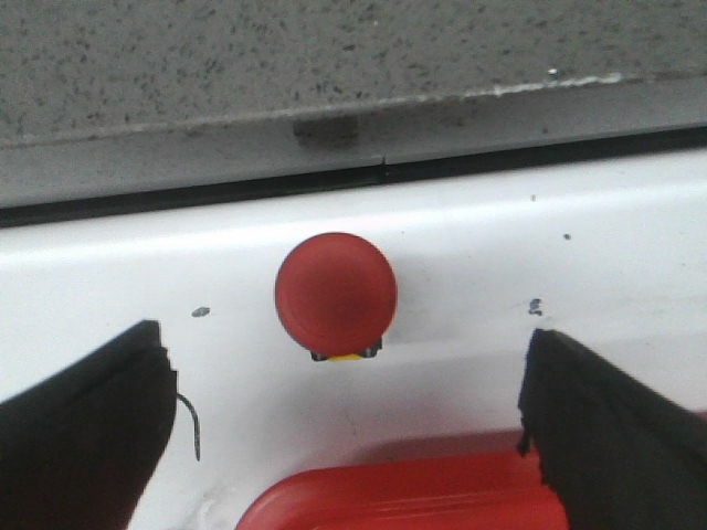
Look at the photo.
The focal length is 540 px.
> Guess how far the red button at 335,286 is from the lens. [millimeters]
Roughly 167 mm from the viewpoint.
> The red button at 335,286 — how wide is it in reality? [millimeters]
It measures about 37 mm.
